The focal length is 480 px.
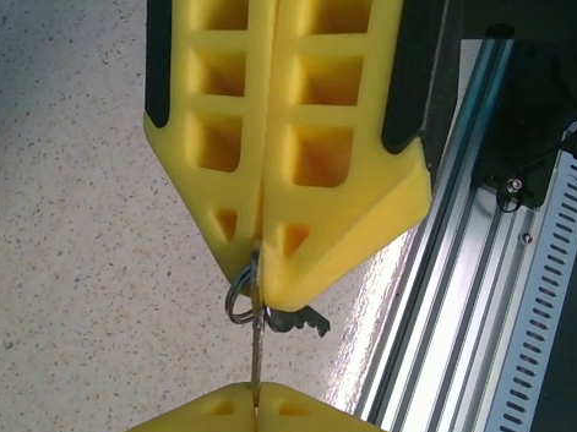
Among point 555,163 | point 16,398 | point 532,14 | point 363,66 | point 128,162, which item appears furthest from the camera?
point 555,163

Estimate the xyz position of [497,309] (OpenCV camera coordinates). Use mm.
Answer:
(188, 84, 442)

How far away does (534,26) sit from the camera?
11.8 centimetres

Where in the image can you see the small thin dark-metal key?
(257, 364)

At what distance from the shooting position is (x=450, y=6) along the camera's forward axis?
0.231ft

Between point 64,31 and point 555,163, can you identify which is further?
point 555,163

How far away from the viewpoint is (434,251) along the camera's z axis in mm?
442

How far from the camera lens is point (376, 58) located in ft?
0.240

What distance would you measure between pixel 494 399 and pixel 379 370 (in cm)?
10.7

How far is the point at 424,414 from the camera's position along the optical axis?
40.7 centimetres

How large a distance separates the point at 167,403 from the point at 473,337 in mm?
271

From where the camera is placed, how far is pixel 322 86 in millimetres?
82

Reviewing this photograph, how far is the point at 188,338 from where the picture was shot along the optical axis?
0.382 metres

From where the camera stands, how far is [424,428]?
15.93 inches

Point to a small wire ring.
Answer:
(239,297)

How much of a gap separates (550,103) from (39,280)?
45.6 centimetres

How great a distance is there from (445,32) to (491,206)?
16.86 inches

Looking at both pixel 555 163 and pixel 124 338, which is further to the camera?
pixel 555 163

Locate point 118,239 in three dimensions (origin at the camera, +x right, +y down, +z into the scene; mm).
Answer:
(-142, 19, 388)
